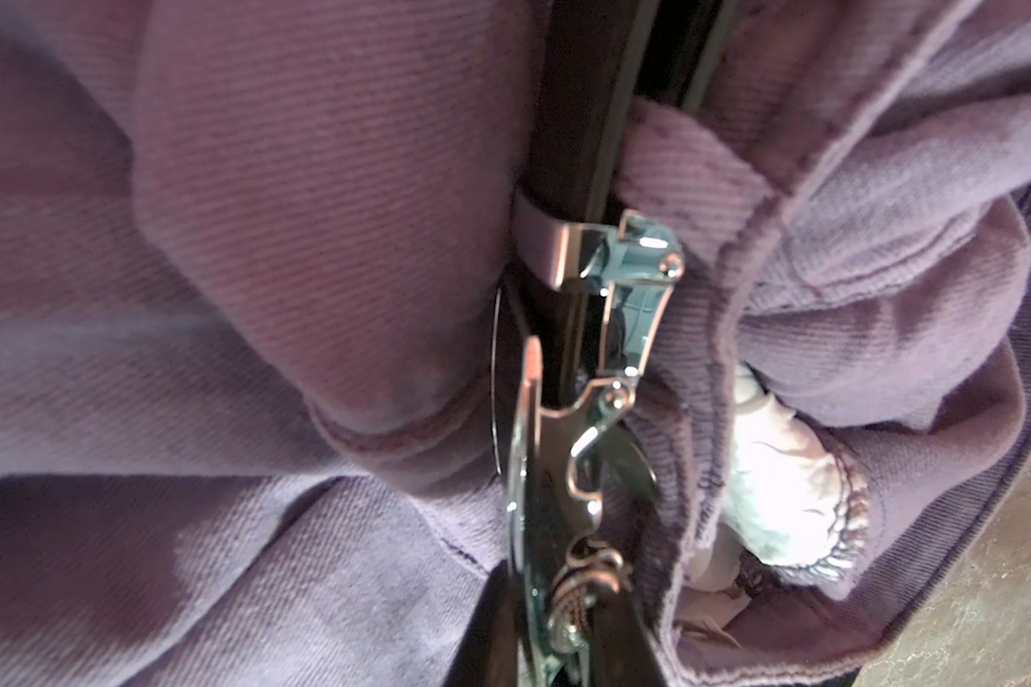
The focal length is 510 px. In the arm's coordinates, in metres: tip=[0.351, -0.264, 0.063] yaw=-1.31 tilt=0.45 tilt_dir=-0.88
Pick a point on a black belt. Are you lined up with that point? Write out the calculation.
Black belt: at (567, 582)
Spot straight below the gripper: (555, 584)
Gap right in the picture ~ -0.003 m
Gap up in the picture ~ 0.012 m
Picture right, in the arm's axes = (cos(yaw), sin(yaw)) = (cos(-1.31), sin(-1.31)) = (0.258, -0.966)
Picture up, in the arm's axes = (-sin(yaw), cos(yaw)) = (0.966, 0.258)
Move = gap right * picture right + gap up * picture up = -0.003 * (0.258, -0.966) + 0.012 * (0.966, 0.258) = (0.011, 0.006) m
Target = tip + move = (0.351, -0.264) + (0.011, 0.006) = (0.362, -0.258) m
Distance to move = sqrt(0.011**2 + 0.006**2) = 0.013 m
Lined up (within 0.02 m)? 0.013 < 0.02, so yes
